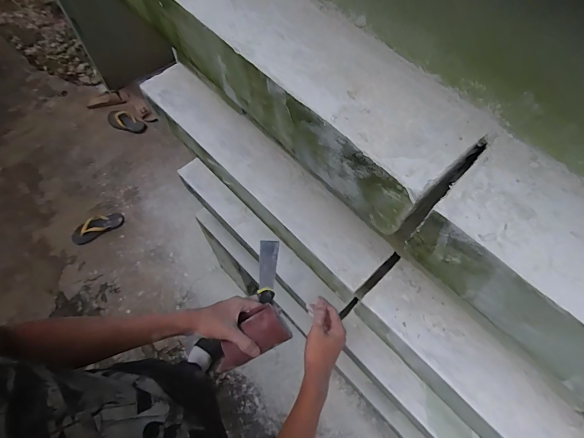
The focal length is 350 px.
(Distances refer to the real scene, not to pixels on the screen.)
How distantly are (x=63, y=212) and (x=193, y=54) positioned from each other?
5.507ft

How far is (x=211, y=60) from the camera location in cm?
34.9

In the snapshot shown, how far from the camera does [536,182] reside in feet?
0.803

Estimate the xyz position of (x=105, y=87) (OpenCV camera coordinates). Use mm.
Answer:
(-1103, -778, 2081)

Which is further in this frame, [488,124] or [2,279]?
[2,279]

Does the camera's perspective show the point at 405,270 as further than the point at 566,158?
Yes

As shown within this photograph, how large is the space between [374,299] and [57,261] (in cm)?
166.1

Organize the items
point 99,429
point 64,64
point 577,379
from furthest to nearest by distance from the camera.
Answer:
point 64,64
point 99,429
point 577,379

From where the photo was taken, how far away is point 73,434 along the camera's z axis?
1.025 ft

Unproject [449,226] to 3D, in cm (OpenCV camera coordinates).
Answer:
(10.6, 0.5, 23.7)

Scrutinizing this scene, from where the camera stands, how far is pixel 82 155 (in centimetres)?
186.0

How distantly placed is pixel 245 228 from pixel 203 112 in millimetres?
300

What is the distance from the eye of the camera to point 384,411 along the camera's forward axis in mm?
940

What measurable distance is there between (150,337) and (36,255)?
57.57 inches

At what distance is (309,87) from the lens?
282mm

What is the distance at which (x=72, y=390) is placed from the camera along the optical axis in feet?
1.056

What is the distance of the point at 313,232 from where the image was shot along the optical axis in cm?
53.6

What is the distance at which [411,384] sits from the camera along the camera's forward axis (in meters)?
0.702

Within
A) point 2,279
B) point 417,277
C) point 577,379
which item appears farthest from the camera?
point 2,279

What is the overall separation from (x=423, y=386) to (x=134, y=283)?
4.386ft

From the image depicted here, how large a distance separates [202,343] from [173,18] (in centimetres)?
132.3

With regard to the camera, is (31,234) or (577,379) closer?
(577,379)

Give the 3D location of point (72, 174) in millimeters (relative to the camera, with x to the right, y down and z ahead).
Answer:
(-1134, -230, 1822)
